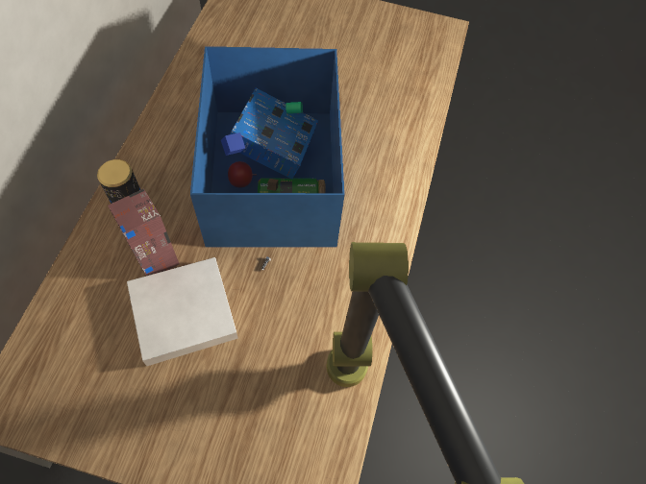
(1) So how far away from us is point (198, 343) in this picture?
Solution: roughly 1.15 m
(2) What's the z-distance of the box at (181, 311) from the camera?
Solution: roughly 1.18 m
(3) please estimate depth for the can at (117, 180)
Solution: roughly 1.24 m
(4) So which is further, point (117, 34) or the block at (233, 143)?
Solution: point (117, 34)
